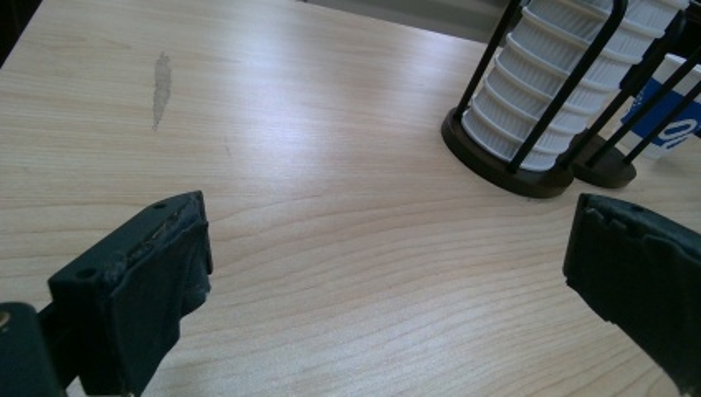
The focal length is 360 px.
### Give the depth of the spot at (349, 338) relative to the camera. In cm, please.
13.5 cm

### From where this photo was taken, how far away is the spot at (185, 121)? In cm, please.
20.0 cm

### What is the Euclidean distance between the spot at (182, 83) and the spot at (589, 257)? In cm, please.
23.4 cm

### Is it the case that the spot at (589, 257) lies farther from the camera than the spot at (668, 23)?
No

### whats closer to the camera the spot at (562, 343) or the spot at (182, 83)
The spot at (562, 343)

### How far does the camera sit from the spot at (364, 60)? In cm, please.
35.5 cm

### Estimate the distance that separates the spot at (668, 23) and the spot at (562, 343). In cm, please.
20.0 cm

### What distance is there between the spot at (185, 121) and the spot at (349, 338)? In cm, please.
14.7 cm

